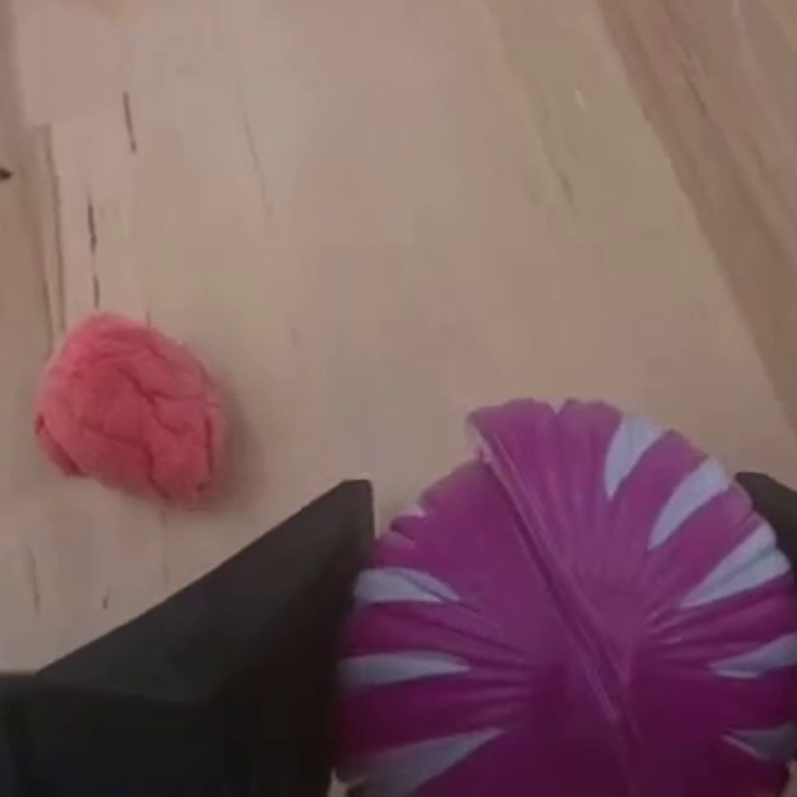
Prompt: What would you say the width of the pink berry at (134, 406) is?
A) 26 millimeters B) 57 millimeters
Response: A

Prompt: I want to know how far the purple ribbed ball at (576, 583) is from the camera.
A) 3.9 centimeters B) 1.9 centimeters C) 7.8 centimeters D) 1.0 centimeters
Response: C

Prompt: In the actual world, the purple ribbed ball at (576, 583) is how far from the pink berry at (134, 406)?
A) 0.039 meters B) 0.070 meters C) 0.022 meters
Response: B

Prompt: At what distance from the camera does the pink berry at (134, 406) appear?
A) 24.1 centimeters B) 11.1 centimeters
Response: B

